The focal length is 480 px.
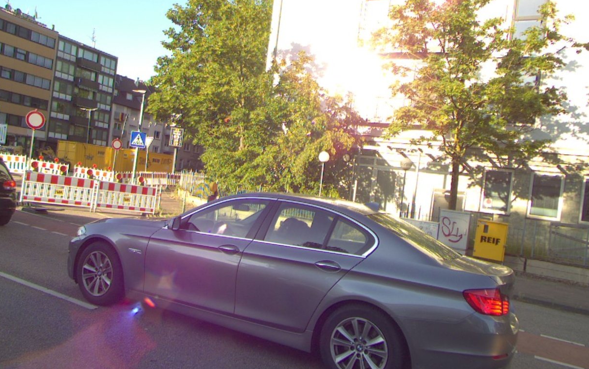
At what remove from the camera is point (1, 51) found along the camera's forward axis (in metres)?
58.7

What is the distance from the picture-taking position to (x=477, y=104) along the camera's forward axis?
45.1ft

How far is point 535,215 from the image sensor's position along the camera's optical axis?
1803 centimetres

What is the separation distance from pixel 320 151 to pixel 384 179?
15.8 feet

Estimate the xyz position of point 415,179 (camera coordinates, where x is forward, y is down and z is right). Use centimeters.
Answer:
(1763, -17, 431)

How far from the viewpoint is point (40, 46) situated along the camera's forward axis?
208 feet

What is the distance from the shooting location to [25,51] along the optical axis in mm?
61453

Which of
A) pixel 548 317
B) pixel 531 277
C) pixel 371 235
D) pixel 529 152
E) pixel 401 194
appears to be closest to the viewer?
pixel 371 235

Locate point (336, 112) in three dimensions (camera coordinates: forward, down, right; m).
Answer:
(18.48, -2.65, 1.54)

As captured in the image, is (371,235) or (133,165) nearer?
(371,235)

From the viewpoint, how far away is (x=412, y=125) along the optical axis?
1717 centimetres

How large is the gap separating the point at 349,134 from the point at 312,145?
4182mm

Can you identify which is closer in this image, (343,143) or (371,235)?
(371,235)

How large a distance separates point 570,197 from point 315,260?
16.4 m

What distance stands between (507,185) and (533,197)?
925 mm

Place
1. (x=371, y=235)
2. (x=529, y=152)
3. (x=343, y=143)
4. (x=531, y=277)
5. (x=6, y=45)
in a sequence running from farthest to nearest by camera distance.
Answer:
(x=6, y=45) > (x=343, y=143) > (x=529, y=152) > (x=531, y=277) > (x=371, y=235)

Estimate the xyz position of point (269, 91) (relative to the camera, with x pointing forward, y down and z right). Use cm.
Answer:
(1845, -342, -99)

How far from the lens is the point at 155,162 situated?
5129cm

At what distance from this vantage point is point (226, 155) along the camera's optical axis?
730 inches

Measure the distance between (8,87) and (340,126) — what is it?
188 feet

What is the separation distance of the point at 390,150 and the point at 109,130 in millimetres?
67973

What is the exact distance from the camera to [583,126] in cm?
1750

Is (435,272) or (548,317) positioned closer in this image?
(435,272)
